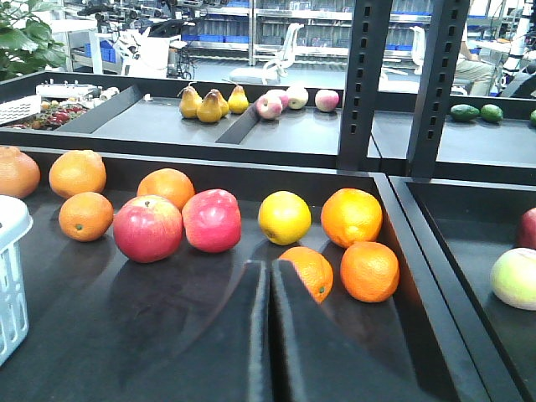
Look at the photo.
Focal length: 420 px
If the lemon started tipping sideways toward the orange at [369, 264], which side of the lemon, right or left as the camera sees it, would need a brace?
right
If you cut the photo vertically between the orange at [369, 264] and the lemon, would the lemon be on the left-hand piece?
yes
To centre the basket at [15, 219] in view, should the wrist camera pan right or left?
left
